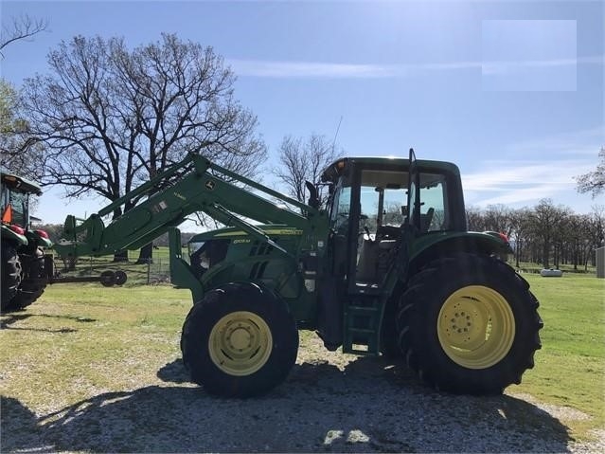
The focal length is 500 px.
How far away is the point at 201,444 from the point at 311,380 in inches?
83.0

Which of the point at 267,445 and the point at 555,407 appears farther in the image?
the point at 555,407

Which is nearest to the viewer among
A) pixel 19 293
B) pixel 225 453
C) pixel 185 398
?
pixel 225 453

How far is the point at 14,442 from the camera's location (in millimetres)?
4094

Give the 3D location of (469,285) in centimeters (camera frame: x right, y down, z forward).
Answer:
(178, 63, 536)

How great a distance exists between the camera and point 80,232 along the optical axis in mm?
6289

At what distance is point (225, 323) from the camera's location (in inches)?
208

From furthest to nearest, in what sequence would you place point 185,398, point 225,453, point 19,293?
point 19,293, point 185,398, point 225,453

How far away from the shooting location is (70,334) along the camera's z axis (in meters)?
8.23

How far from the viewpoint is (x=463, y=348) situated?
5555 millimetres

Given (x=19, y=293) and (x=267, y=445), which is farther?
(x=19, y=293)

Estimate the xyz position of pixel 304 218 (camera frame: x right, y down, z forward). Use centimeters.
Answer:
(2, -10, 593)

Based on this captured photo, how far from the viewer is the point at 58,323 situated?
927cm

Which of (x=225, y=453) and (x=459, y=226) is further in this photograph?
(x=459, y=226)

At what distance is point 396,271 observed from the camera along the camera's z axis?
561 cm

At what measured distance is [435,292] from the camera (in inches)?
207

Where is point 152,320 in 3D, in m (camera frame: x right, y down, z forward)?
(-2.88, 1.80, 9.62)

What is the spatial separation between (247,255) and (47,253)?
798 cm

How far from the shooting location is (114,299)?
13.1 meters

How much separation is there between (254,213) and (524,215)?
6935 centimetres

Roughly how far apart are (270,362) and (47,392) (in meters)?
2.37

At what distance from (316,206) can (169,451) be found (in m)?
3.55

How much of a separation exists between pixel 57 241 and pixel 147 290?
35.4 ft
